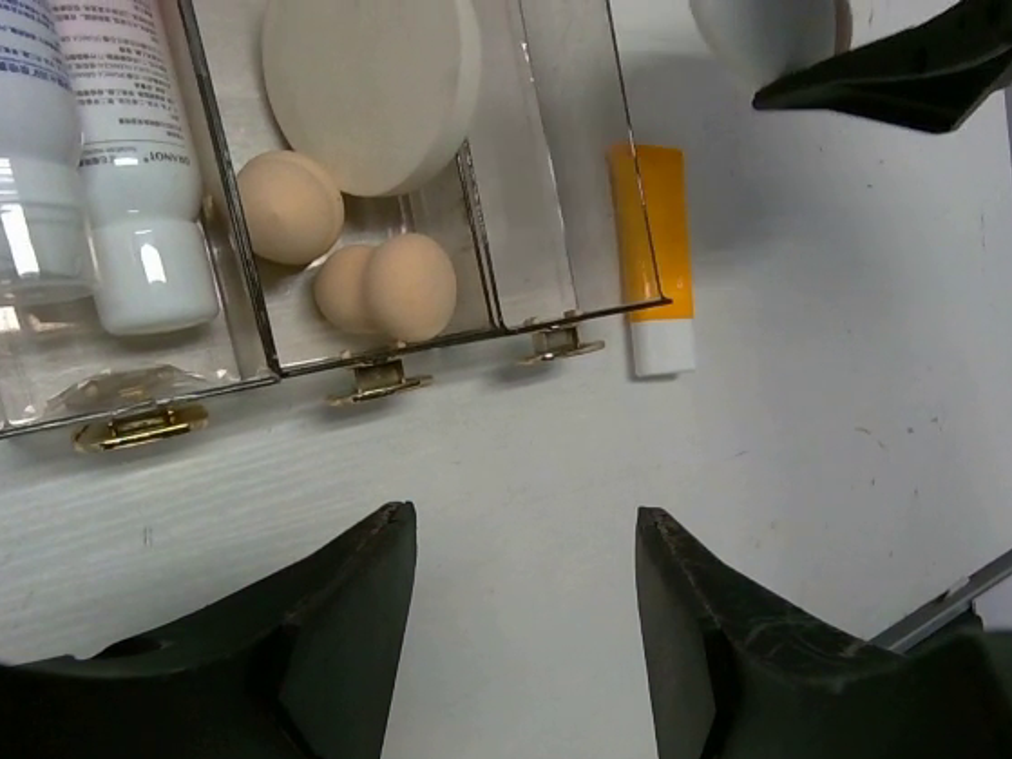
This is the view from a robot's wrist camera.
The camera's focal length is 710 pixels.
Give me a length estimate for the orange white-capped tube at <663, 352>.
(a) 23.0cm (b) 11.6cm
(b) 11.6cm

Which of the beige egg-shaped sponge at <294, 203> or the orange white-capped tube at <663, 352> is the shorter distance from the camera?
(a) the beige egg-shaped sponge (b) the orange white-capped tube
(a) the beige egg-shaped sponge

